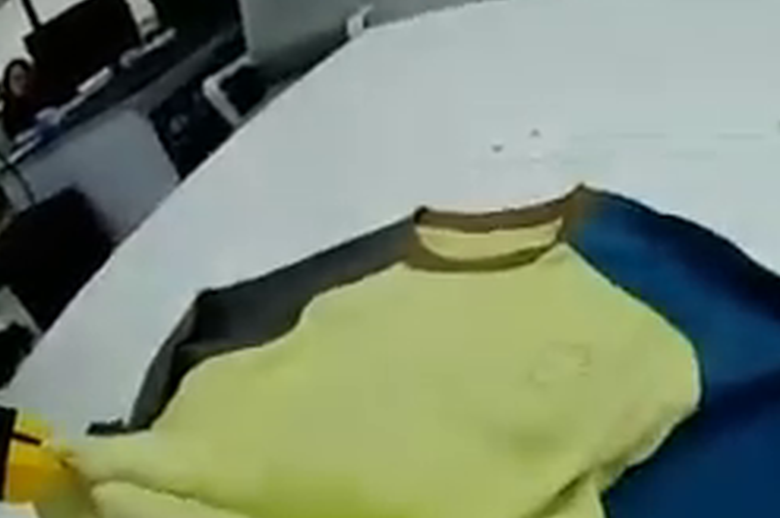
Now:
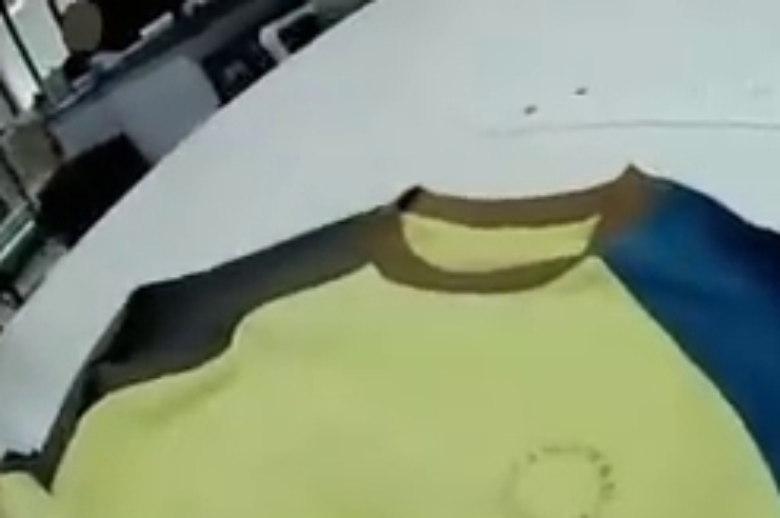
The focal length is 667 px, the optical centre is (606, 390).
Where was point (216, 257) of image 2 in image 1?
[265, 268]
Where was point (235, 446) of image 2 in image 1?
[320, 382]
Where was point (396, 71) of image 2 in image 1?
[373, 119]
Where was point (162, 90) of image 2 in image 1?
[110, 143]
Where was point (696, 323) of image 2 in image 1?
[634, 275]
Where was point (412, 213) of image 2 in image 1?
[424, 226]
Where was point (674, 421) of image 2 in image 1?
[626, 327]
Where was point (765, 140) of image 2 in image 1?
[673, 160]
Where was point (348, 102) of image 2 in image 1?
[338, 146]
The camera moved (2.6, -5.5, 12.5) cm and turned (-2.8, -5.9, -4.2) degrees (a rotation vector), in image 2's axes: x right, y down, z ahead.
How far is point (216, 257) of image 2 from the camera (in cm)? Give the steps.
In image 1: (265, 268)
Lens distortion: too large to triangulate
Depth ≈ 36.2 cm
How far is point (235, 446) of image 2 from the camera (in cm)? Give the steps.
In image 1: (320, 382)
Lens distortion: too large to triangulate
Depth ≈ 23.4 cm
